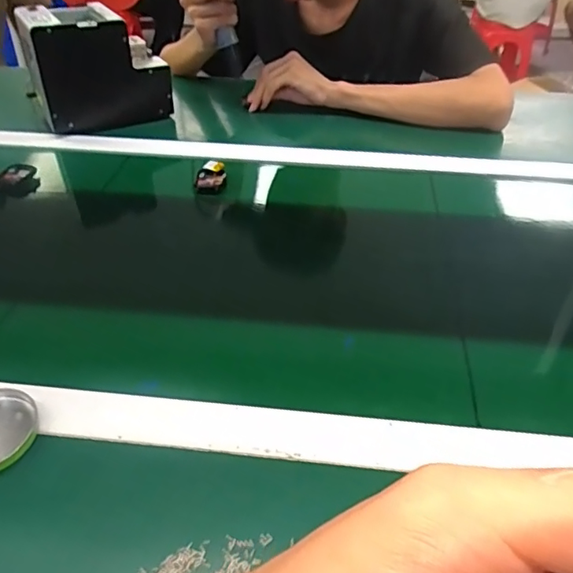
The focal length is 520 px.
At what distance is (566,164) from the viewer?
2.427 ft

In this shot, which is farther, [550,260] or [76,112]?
[550,260]

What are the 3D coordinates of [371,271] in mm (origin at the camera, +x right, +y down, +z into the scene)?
(176, -32, 1081)

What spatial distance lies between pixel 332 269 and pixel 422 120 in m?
0.363

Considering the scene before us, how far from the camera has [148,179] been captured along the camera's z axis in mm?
855

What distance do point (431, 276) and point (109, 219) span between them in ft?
2.046

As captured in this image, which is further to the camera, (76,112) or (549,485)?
(76,112)

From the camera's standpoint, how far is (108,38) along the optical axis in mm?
717

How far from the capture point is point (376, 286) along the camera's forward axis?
3.565ft

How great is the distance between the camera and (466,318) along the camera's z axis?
1040 millimetres

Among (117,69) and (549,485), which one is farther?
(117,69)

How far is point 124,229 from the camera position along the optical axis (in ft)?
3.064

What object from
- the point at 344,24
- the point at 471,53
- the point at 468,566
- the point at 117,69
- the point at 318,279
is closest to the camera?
the point at 468,566

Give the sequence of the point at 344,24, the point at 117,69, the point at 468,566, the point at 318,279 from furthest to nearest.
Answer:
the point at 318,279 > the point at 344,24 > the point at 117,69 > the point at 468,566

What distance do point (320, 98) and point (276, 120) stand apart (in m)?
0.083

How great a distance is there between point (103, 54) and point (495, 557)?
78.6 centimetres

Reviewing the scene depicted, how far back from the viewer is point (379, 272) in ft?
3.545

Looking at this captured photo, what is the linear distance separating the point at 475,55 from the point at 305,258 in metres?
0.449

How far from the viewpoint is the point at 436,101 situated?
765 mm

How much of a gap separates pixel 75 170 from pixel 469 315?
0.762 m

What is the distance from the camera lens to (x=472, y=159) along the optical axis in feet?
2.651

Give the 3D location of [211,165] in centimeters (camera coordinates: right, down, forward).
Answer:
(-9.7, -15.5, 67.4)

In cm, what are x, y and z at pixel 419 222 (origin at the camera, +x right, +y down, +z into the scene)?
(26.4, -12.8, 104.5)
